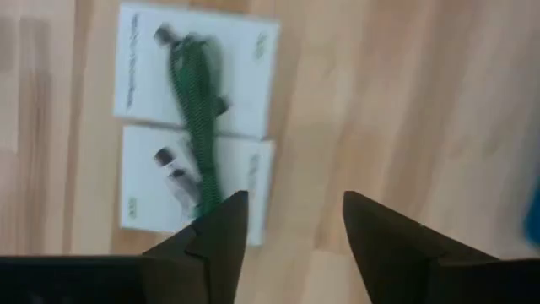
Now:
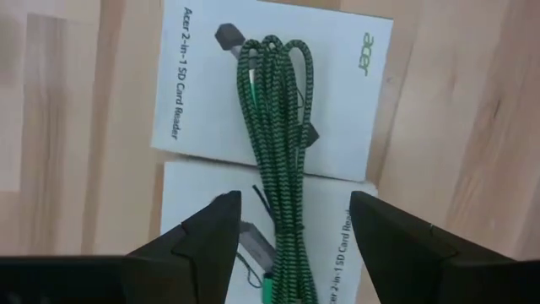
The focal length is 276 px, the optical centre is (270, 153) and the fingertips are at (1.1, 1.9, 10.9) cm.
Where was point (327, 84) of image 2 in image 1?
[233, 68]
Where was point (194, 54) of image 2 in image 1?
[140, 48]
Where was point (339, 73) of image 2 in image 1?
[242, 60]
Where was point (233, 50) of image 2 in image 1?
[165, 47]
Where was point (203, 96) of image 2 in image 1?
[147, 78]
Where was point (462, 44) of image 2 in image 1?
[336, 40]
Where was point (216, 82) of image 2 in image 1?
[156, 68]
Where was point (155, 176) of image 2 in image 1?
[118, 135]
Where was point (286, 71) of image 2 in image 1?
[203, 60]
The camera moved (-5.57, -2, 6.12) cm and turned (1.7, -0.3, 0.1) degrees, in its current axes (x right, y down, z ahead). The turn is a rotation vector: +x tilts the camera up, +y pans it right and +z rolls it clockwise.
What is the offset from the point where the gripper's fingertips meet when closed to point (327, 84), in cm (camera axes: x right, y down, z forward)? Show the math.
Match in image 1: (233, 68)
Lens distortion: small
With the camera's turn undone = (233, 68) rotated by (-1.7, 0.3, -0.1) degrees = (235, 77)
Disparity in x = 235 - 327 = -92 px
Pixels from centre = 235 - 270 = -35 px
Depth = (focal length * move right - pixels from centre * move ahead) / disparity = (276 * (-5.57) - (-35) * 6.12) / (-92) = (-1537.32 - (-214.2)) / (-92) = -1323.12 / (-92) = 14.4 cm
Right of the camera = (x - centre x) * depth / focal length = (327 - 270) * 14.4 / 276 = 3.0 cm
Down from the camera = (y - centre y) * depth / focal length = (84 - 153) * 14.4 / 276 = -3.6 cm
From the fingertips = (right, down, depth) - fingertips = (3.0, -3.6, 14.4) - (1.1, 1.9, 10.9) = (1.9, -5.5, 3.5) cm
If I closed now, would that point be between the fingertips? no
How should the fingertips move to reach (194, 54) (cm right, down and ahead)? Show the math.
Match in image 1: (140, 48)
Lens distortion: small
With the camera's turn undone = (140, 48) rotated by (-1.7, 0.3, -0.1) degrees = (143, 58)
Disparity in x = 143 - 194 = -51 px
Pixels from centre = 143 - 270 = -127 px
Depth = (focal length * move right - pixels from centre * move ahead) / disparity = (276 * (-5.57) - (-127) * 6.12) / (-51) = (-1537.32 - (-777.24)) / (-51) = -760.08 / (-51) = 14.9 cm
Right of the camera = (x - centre x) * depth / focal length = (194 - 270) * 14.9 / 276 = -4.1 cm
Down from the camera = (y - centre y) * depth / focal length = (54 - 153) * 14.9 / 276 = -5.3 cm
From the fingertips = (right, down, depth) - fingertips = (-4.1, -5.3, 14.9) - (1.1, 1.9, 10.9) = (-5.2, -7.2, 4.0) cm
If I closed now, would that point be between the fingertips? no
